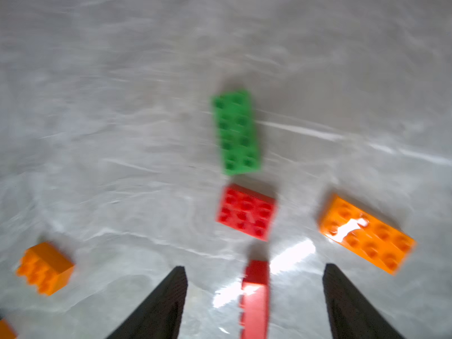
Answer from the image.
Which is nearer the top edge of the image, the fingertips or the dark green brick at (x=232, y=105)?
The dark green brick at (x=232, y=105) is closer to the top edge than the fingertips.
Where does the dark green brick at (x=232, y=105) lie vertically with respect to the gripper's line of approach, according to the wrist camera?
Offset is 2.4 in up.
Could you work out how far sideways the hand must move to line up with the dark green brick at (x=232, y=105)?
It comes to 0.7 in left.
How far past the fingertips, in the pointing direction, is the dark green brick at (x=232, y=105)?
3.9 in along the approach axis.
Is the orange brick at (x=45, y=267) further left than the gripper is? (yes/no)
yes
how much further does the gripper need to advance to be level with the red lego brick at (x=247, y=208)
Looks like 2.8 in.
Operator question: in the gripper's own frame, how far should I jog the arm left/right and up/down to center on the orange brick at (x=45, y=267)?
Move the gripper 9.3 in left and 4.1 in down.
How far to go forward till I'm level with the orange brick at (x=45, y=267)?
3.3 in in the pointing direction.
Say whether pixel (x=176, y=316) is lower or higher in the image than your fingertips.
In the image, pixel (x=176, y=316) appears lower than the fingertips.
